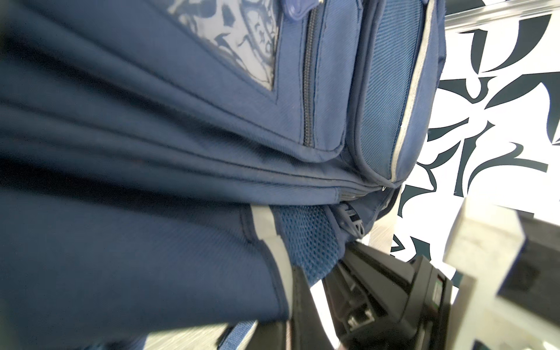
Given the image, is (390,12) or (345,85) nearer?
(345,85)

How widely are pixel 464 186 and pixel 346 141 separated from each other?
2.176 ft

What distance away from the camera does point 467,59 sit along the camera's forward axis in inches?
22.75

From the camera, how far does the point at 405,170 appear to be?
0.219 meters

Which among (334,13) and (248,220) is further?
(334,13)

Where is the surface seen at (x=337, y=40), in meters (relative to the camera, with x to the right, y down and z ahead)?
(0.030, -0.071, 0.117)

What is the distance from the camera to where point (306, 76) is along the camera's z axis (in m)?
0.108

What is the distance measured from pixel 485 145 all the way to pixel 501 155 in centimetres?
4.3

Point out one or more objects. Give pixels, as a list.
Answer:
- padded shoulder strap [212,257]

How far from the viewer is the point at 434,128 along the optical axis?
2.082 feet

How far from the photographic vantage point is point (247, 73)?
0.270 ft

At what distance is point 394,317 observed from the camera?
11.2 cm

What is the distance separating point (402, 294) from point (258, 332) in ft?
0.339

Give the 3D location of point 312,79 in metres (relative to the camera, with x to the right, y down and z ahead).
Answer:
(0.015, -0.047, 0.110)

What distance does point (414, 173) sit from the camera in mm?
676

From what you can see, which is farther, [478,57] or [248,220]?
[478,57]

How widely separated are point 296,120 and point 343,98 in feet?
0.150

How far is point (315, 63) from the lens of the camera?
0.360 feet
